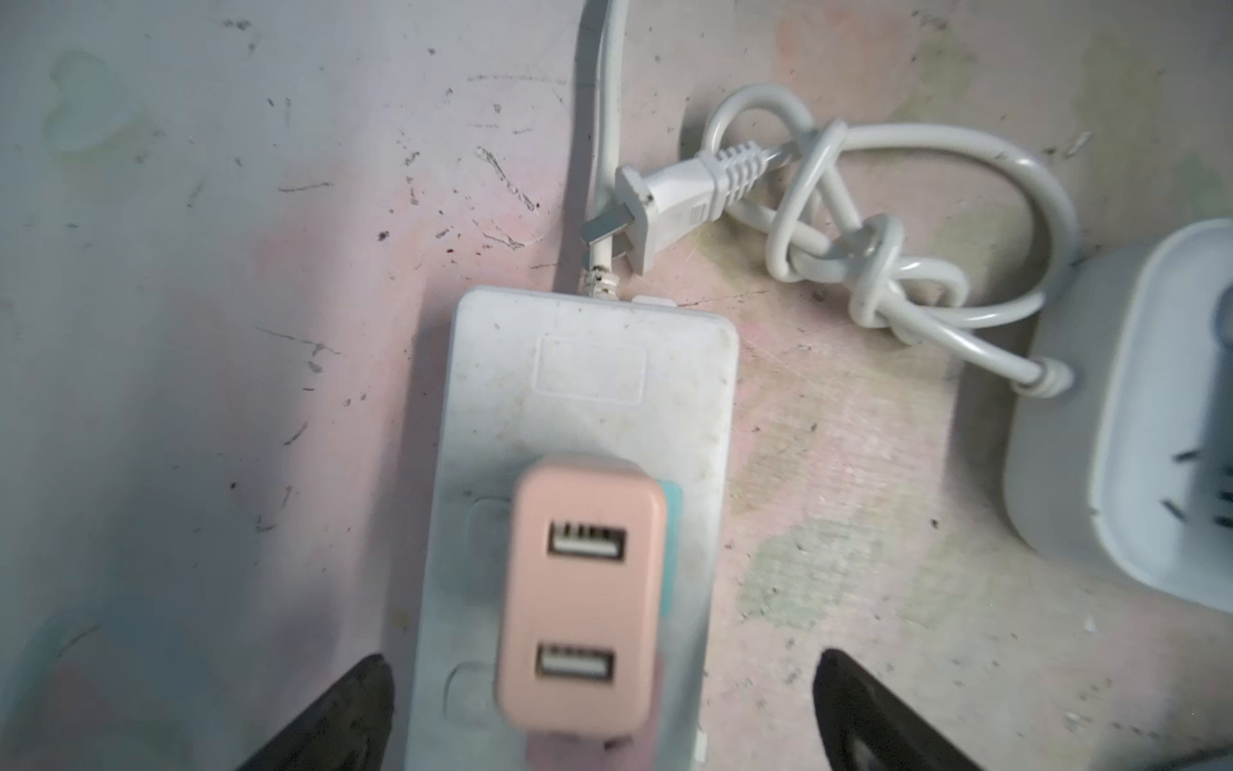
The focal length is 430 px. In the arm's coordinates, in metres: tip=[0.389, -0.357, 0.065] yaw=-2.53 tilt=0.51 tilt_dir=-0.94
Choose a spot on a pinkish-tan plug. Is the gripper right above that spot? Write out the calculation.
Pinkish-tan plug: at (578, 601)
Spot straight below the gripper: (602, 657)
Offset right in the picture ≈ -0.003 m
Offset up in the picture ≈ 0.022 m
Picture right, in the arm's axes = (cos(yaw), sin(yaw)) = (cos(-2.53), sin(-2.53)) = (-0.819, -0.574)
Picture up, in the arm's axes = (-sin(yaw), cos(yaw)) = (0.574, -0.819)
Move = offset right · picture right + offset up · picture up = -0.003 · (-0.819, -0.574) + 0.022 · (0.574, -0.819) = (0.015, -0.016) m
New position = tip + move = (0.389, -0.357) + (0.015, -0.016) = (0.404, -0.373) m
Length of the move = √(0.015² + (-0.016)²) = 0.022 m
Lined up (within 0.02 m)? 0.022 ≥ 0.02, so no
